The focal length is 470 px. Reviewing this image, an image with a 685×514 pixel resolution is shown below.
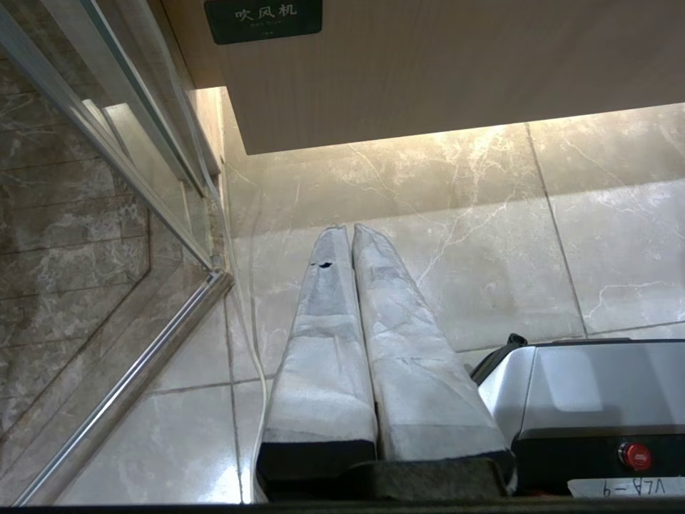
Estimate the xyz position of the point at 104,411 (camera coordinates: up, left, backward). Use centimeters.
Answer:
(-22.8, 35.1, -64.4)

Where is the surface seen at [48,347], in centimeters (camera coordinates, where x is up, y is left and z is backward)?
(-14.1, 45.8, -67.6)

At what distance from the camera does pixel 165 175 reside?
55.0 cm

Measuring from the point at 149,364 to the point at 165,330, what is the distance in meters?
0.056

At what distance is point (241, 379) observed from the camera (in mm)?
720

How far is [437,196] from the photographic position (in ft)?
2.780

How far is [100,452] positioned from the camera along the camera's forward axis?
2.184ft

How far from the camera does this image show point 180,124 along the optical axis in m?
0.622

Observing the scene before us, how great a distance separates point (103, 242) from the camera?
74.2 centimetres

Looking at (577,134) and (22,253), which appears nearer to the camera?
(22,253)

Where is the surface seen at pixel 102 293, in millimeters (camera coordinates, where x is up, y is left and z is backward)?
(-59, 389, -712)

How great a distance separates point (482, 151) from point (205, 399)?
654 millimetres

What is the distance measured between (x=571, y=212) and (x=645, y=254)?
139mm

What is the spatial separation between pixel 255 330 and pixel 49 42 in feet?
1.749

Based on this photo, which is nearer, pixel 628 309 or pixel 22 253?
pixel 22 253

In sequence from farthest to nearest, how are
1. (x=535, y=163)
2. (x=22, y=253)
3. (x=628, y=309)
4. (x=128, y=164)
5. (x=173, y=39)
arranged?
(x=535, y=163), (x=628, y=309), (x=22, y=253), (x=173, y=39), (x=128, y=164)

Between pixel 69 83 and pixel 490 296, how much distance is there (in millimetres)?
683

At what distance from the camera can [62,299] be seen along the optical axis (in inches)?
27.61

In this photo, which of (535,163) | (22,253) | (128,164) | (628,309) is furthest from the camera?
(535,163)

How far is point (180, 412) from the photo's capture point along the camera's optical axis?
27.30 inches

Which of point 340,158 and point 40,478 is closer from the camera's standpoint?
point 40,478

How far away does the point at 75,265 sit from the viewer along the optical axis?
722 mm

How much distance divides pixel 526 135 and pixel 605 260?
0.872 ft
